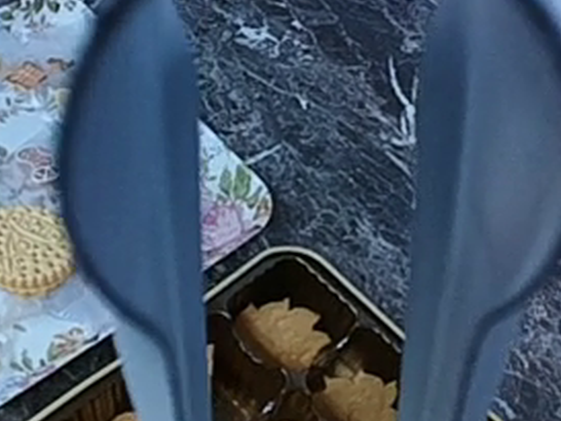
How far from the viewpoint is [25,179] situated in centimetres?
34.3

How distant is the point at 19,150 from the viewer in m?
0.352

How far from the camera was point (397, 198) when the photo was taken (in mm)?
399

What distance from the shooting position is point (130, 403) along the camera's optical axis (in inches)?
10.17

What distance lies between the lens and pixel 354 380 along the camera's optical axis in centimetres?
28.2

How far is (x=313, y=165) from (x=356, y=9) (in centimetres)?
16.1

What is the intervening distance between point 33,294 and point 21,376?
0.129ft

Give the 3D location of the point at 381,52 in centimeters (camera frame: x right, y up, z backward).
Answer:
(7.0, 10.9, -47.5)

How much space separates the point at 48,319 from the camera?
303mm

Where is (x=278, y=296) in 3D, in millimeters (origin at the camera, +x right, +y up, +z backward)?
(-1, -37, -299)

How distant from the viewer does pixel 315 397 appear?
0.277 meters

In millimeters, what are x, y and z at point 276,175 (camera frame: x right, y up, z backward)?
(-2, 19, -389)

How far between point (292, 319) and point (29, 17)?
256mm

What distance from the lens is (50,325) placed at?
0.302 m

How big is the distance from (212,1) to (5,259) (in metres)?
0.249

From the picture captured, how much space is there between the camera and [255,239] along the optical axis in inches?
14.18

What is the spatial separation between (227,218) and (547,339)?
186mm
